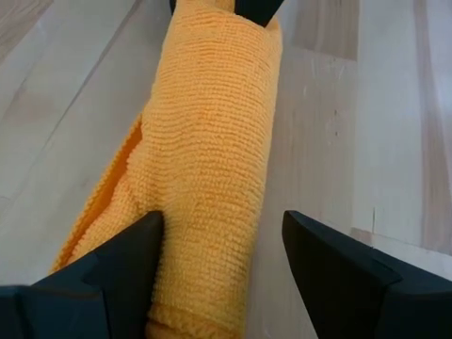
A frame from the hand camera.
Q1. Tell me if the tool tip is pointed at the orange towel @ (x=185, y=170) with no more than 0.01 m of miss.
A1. nope

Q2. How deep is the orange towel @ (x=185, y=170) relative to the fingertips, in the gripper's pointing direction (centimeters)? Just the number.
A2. 0.6

